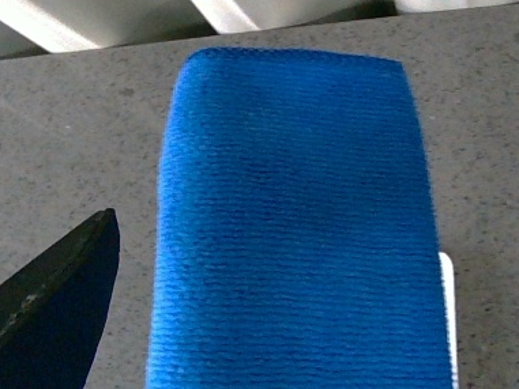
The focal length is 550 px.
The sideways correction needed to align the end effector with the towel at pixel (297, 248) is 0.4 centimeters left.
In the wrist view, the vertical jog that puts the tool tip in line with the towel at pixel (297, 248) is 4.9 centimeters down.
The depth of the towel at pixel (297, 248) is 16.8 centimeters.
